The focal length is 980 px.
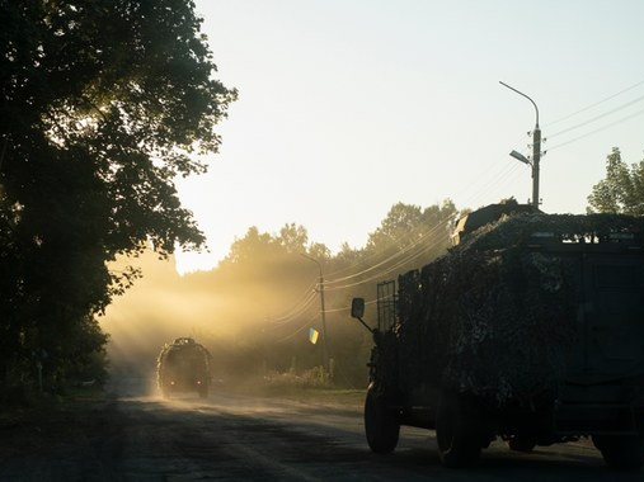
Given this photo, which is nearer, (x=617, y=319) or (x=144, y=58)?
(x=617, y=319)

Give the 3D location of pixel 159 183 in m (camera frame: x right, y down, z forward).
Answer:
(-4.80, -1.71, 29.16)

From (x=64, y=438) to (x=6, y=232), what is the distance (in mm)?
8081

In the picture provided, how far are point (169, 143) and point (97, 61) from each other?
14.0 feet

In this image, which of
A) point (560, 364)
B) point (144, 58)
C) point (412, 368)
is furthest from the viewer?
point (144, 58)

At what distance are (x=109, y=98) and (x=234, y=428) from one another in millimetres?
11287

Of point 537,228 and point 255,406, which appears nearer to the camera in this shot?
point 537,228

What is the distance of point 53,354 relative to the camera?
45.2 metres

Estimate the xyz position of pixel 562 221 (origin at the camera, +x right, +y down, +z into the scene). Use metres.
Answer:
(3.03, -0.25, 12.34)

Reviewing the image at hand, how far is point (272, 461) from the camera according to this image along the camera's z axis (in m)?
14.3

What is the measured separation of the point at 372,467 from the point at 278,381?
54147 mm

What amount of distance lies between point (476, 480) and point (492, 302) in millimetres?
2102

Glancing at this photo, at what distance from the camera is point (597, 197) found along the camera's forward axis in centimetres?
6618

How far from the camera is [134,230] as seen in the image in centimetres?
2878

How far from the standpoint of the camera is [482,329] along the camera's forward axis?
11759 millimetres

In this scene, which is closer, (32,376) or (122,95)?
(122,95)

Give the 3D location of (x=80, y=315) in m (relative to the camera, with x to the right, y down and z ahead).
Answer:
(-7.91, 2.44, 32.39)

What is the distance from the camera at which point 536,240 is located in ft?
39.8

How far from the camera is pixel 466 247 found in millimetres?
12861

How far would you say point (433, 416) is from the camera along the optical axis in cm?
1363

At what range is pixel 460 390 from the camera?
11748 mm

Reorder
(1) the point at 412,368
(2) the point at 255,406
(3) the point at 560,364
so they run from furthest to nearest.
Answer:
(2) the point at 255,406 > (1) the point at 412,368 > (3) the point at 560,364

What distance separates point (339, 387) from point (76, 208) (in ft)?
130
